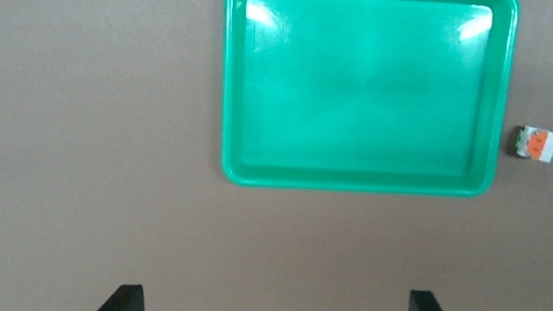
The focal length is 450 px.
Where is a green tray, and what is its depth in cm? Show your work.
Position in the image: (365, 84)
Endpoints: (222, 76), (507, 92)
Apparent size = sqrt((507 - 222)^2 + (92 - 76)^2) = 285 px
Real size: about 33.7 cm
Distance from the camera = focal length * real size / apparent size = 450 * 33.7 / 285 = 53.2 cm
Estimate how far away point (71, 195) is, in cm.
57.9
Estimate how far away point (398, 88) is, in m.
0.556
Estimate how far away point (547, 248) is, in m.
0.615
